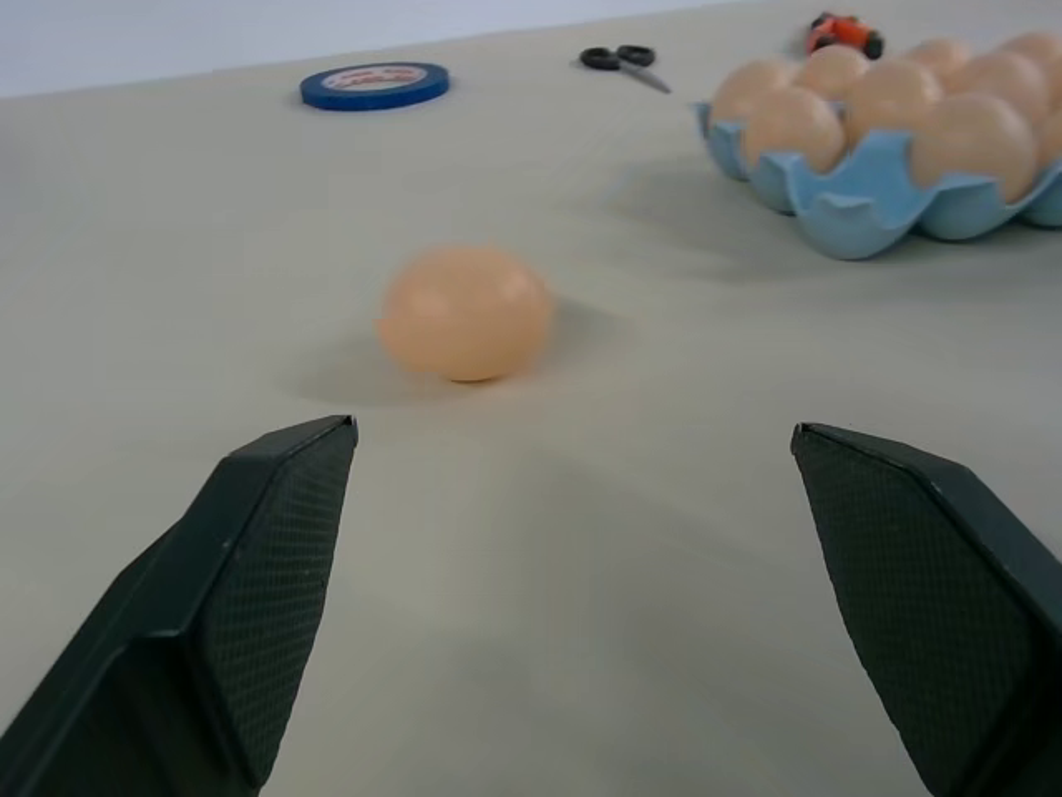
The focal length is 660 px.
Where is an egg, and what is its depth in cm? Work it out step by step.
Location: (467, 314)
Endpoints: (385, 294), (550, 333)
Size in pixels = sqrt((550 - 385)^2 + (333 - 294)^2) = 170 px
Real size: about 5.2 cm
Distance from the camera = focal length * real size / size in pixels = 660 * 5.2 / 170 = 20.2 cm
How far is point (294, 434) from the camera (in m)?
0.089
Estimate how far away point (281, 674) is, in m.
0.072
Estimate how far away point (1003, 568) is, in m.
0.061
